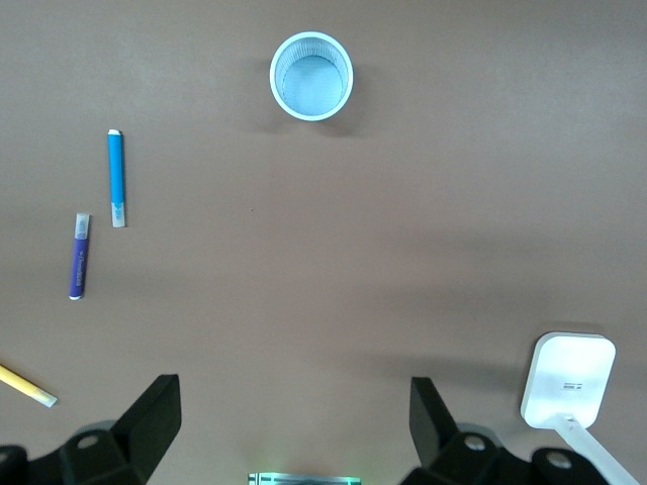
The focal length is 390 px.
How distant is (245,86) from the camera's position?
51.1 centimetres

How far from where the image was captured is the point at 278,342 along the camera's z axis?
606mm

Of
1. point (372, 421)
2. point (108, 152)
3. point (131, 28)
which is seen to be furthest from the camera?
point (372, 421)

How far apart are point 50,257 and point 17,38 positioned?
0.952 feet

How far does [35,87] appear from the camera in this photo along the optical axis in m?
0.509

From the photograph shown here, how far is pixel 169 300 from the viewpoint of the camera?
1.926 feet

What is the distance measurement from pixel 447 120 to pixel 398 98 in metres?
0.072

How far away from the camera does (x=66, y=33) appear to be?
1.619 ft

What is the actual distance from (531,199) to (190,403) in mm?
610

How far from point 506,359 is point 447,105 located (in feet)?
1.310

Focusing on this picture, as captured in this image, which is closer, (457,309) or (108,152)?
(108,152)

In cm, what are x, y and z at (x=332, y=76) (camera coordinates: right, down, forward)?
(0.8, -21.7, 50.5)

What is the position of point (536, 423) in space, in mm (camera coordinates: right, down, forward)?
(340, 291, 627)

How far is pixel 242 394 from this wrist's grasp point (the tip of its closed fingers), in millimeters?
516

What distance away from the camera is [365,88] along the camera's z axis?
1.679ft

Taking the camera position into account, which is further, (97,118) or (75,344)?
(75,344)

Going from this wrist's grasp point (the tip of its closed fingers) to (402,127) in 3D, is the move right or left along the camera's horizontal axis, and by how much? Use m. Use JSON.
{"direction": "right", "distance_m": 0.114}

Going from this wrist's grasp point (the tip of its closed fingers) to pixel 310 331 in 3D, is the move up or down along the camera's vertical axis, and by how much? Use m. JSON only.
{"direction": "down", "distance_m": 0.075}

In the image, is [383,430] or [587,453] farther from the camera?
[383,430]

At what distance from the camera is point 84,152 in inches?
20.88

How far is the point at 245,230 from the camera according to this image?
0.560m

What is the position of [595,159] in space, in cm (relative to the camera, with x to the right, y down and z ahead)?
(37.3, -11.8, 53.6)

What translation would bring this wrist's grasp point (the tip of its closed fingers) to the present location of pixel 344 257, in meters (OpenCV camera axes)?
(0.037, -0.041, 0.407)

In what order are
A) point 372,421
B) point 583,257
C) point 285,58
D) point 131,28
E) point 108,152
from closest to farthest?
point 285,58 → point 131,28 → point 108,152 → point 583,257 → point 372,421

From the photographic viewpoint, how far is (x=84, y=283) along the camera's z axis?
1.899ft

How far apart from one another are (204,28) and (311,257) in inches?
13.03

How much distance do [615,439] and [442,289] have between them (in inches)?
16.34
